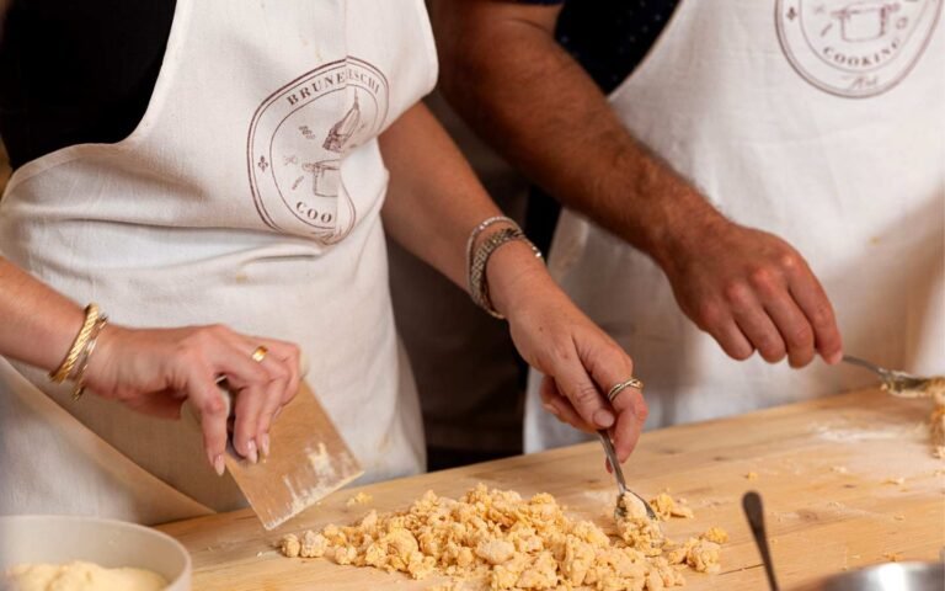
<question>How far does the gold bangle bracelet near 86,358 extend at its longest? Round it. Write numbers in words.</question>
<answer>six centimetres</answer>
<question>Hey, how wide's the silver beaded bracelet near 484,260? Round it. Write numbers in words.</question>
<answer>six centimetres</answer>
<question>Does a 20 centimetres opening suffice to grasp the metal dough scraper across its width? Return a boolean.</question>
<answer>true</answer>
<question>Is the metal dough scraper or the silver beaded bracelet near 484,260 the nearer one?</question>
<answer>the metal dough scraper</answer>
<question>Find the distance between the stainless steel utensil near 620,480 and the camera. Round it. Write numbers in words.</question>
<answer>one hundred thirty-seven centimetres</answer>
<question>how far away is the gold bangle bracelet near 86,358 from the camera in this shot
Round it. Write numbers in words.</question>
<answer>one hundred twenty-one centimetres</answer>
